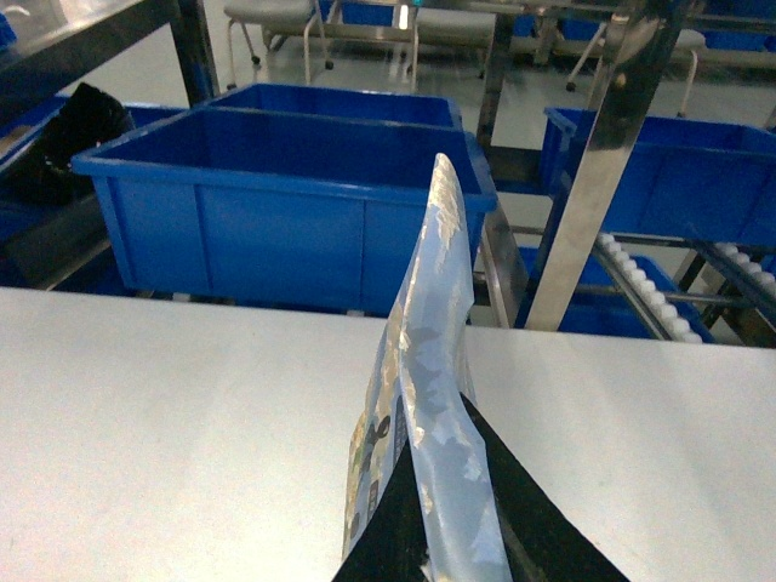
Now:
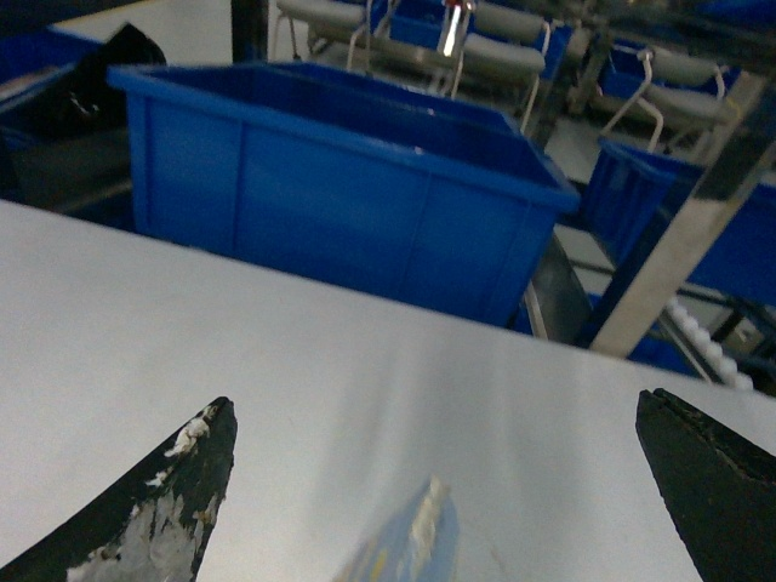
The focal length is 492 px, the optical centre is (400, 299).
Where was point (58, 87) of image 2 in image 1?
[32, 156]
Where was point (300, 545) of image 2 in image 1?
[289, 532]
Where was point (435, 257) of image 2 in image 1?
[384, 268]
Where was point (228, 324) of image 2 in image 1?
[212, 362]
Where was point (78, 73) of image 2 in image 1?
[47, 139]
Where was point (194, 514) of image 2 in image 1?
on the gripper
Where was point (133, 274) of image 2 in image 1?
[128, 333]
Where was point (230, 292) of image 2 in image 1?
[211, 334]
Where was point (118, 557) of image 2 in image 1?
on the gripper
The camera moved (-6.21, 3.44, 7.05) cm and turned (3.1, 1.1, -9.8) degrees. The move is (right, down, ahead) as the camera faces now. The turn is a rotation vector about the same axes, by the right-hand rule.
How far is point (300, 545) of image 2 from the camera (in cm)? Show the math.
Match in image 1: (289, 532)
Lens distortion: small
Corrected for the turn = (289, 532) rotated by (-3.1, -1.1, 9.8) degrees = (234, 543)
Parallax in x = 234 - 300 = -66 px
Pixels from centre = 234 - 400 = -166 px
Depth = (focal length * move right - pixels from centre * move ahead) / parallax = (492 * (-6.21) - (-166) * 7.05) / (-66) = (-3055.32 - (-1170.3)) / (-66) = -1885.02 / (-66) = 28.6 cm
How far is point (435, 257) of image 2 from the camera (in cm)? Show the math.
Match in image 1: (384, 268)
Lens distortion: small
Corrected for the turn = (384, 268) rotated by (-3.1, -1.1, 9.8) degrees = (378, 291)
Parallax in x = 378 - 435 = -57 px
Pixels from centre = 378 - 400 = -22 px
Depth = (focal length * move right - pixels from centre * move ahead) / parallax = (492 * (-6.21) - (-22) * 7.05) / (-57) = (-3055.32 - (-155.1)) / (-57) = -2900.22 / (-57) = 50.9 cm
